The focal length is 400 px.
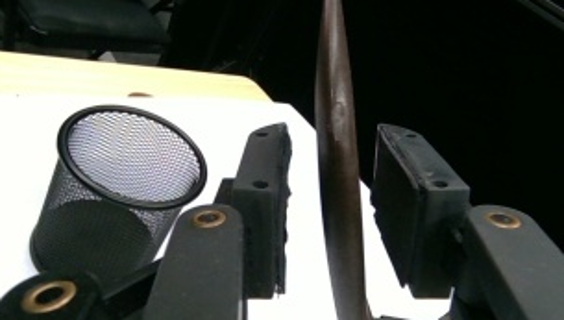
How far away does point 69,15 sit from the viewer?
3.115 feet

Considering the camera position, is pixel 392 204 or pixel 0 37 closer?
pixel 392 204

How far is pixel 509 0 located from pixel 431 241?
1140 mm

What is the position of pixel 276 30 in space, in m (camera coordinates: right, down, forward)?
(-0.017, -0.469, 1.456)

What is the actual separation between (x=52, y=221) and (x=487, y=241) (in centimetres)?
25.5

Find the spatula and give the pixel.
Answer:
(333, 123)

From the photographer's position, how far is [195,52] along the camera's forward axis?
60.13 inches

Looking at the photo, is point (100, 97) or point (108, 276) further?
point (100, 97)

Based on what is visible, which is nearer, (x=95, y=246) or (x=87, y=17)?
(x=95, y=246)

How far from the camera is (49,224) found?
256 mm

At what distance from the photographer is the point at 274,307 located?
0.347 meters

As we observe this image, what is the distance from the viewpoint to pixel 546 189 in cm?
98.4

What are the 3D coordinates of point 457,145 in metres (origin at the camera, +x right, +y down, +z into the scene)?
(0.506, -0.043, 1.125)

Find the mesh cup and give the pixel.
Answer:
(111, 187)

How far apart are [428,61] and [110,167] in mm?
1070

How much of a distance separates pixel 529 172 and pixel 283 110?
743mm

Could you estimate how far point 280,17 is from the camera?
1.423 metres

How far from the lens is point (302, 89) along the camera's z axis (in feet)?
4.758

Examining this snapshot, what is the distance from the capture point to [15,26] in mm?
905
